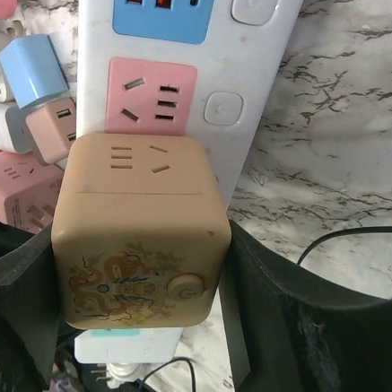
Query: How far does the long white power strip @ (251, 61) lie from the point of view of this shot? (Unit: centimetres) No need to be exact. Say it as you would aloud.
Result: thirteen centimetres
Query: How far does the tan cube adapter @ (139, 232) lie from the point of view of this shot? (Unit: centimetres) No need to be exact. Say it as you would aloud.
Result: ten centimetres
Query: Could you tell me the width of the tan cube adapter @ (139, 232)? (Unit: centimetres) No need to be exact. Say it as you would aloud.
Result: five centimetres
